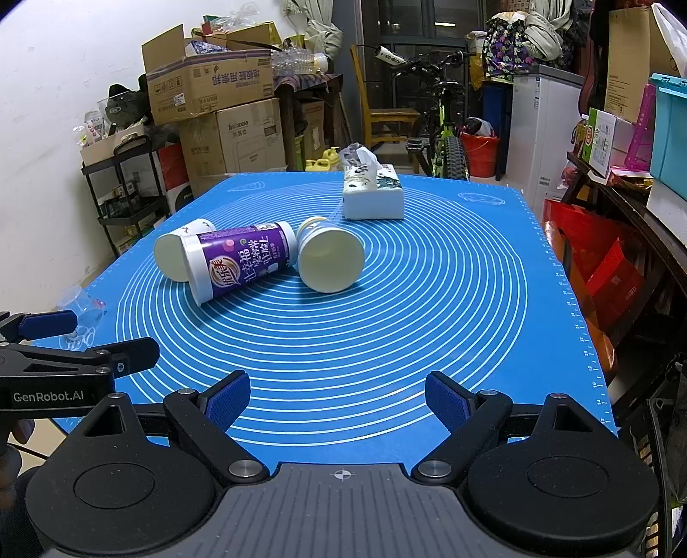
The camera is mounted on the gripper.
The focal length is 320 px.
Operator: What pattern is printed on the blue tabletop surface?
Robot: It has a pattern of thin white concentric curved lines.
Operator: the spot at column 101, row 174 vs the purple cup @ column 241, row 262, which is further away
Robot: the spot at column 101, row 174
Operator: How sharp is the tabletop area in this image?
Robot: Clear and in focus
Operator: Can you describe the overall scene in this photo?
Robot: A black gripper with blue pads reaches over a bright blue tabletop holding several cups lying on their sides and a tissue box. The room behind is cluttered with cardboard boxes, a bicycle, a wooden chair and a white cabinet. More boxes and bags are piled on and under a dark table on the right.
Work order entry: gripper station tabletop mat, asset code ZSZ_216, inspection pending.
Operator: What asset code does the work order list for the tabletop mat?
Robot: The work order lists the asset code ZSZ_216.
